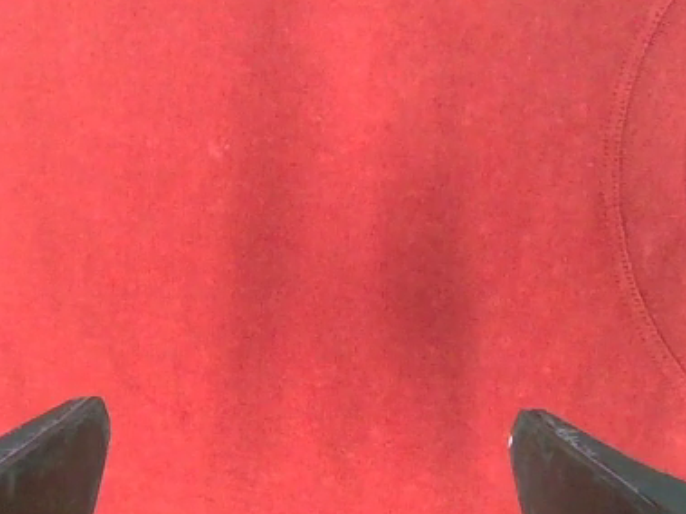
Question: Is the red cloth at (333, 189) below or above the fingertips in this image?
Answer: above

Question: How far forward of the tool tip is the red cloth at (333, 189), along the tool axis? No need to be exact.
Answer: approximately 4 inches

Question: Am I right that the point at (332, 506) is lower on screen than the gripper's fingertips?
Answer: yes

